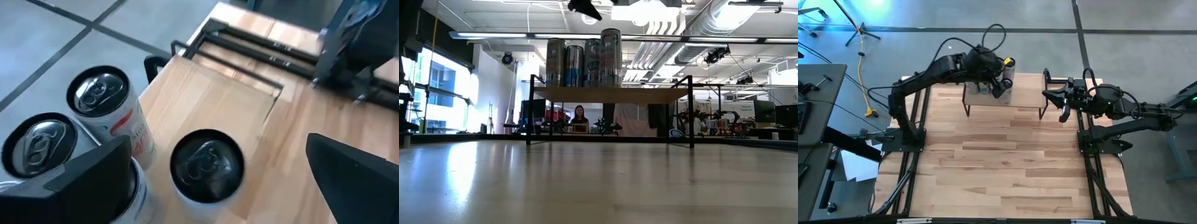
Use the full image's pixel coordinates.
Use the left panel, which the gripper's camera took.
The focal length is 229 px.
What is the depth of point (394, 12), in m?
0.422
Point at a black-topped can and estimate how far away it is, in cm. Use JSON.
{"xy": [206, 165], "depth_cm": 16.2}
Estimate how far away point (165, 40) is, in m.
1.844
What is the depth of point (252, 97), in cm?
38.3
